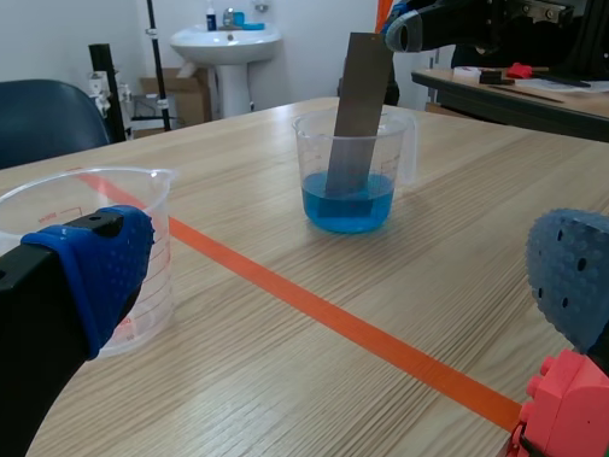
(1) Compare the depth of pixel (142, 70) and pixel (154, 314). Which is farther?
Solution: Pixel (142, 70)
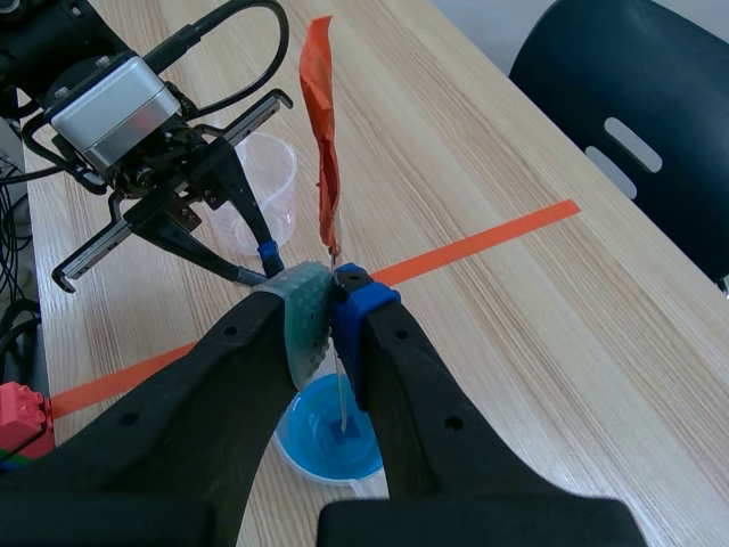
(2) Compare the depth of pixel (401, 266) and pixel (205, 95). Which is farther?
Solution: Pixel (205, 95)
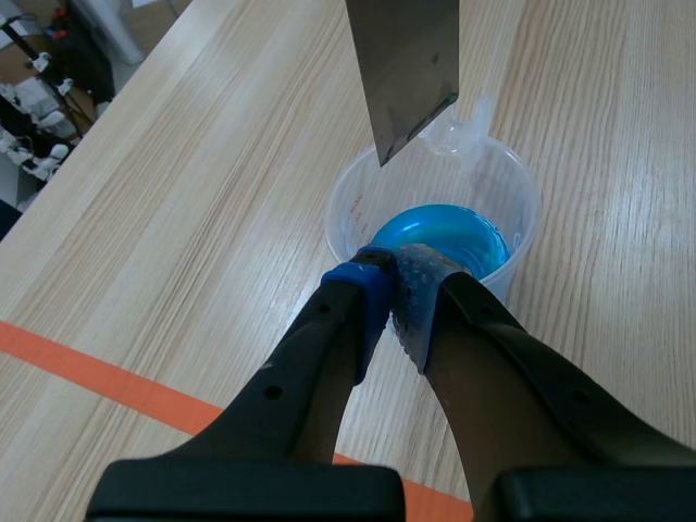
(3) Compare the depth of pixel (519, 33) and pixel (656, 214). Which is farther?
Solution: Pixel (519, 33)
